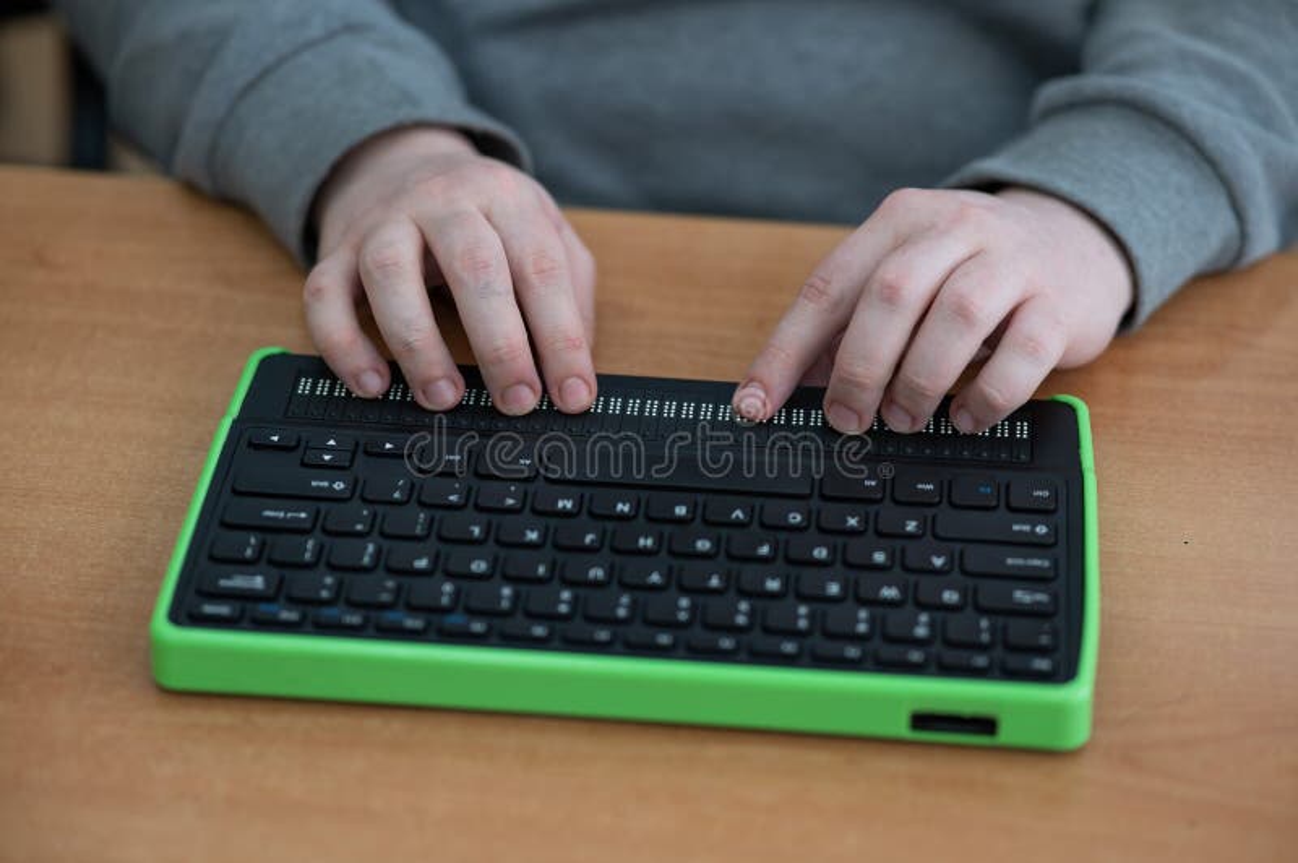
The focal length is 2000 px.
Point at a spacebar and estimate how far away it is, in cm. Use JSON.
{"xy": [695, 480], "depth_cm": 68.3}
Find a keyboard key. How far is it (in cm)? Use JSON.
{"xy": [296, 484], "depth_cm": 68.3}
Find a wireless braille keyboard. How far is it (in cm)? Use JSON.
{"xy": [640, 563], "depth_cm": 65.8}
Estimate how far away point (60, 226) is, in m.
0.83
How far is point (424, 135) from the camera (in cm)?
82.4
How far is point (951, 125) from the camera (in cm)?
91.7
